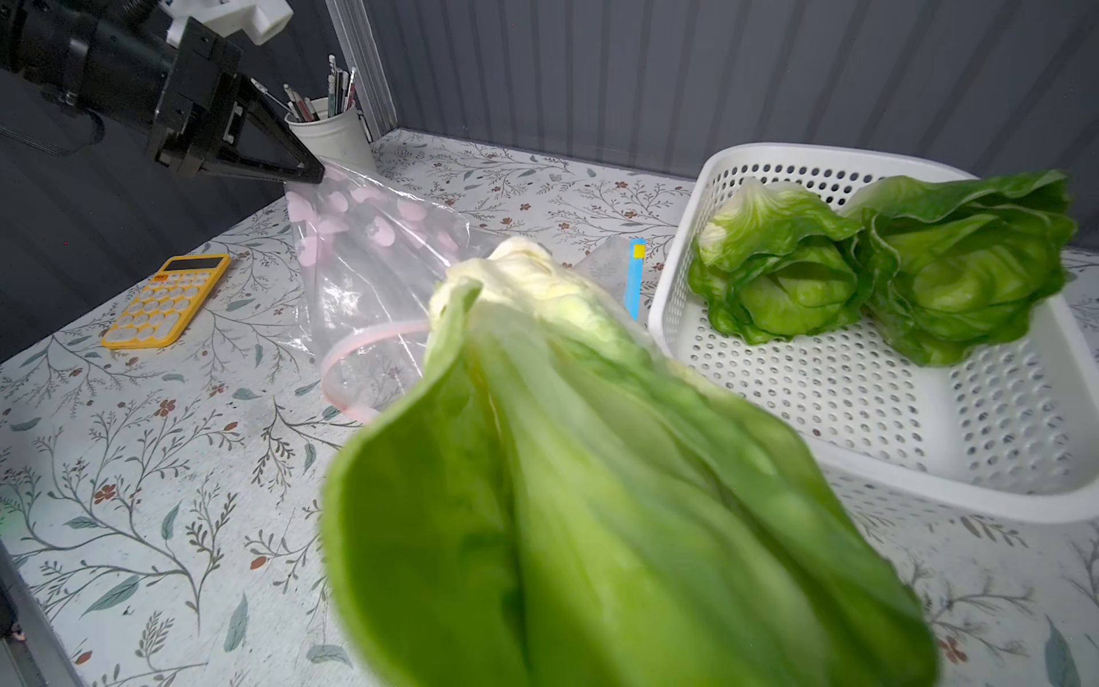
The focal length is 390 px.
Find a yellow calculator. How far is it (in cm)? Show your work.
Pixel: (167, 300)
Opposite edges: (130, 348), (207, 255)
Span in the image = √((207 − 130)² + (348 − 255)²) = 121 px
Physical span ≈ 13.8 cm
Distance from the camera = focal length × physical span / span in the image = 390 × 13.8 / 121 = 44.5 cm
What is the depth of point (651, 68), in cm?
52.3
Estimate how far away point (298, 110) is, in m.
0.499
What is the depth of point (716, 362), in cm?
34.0
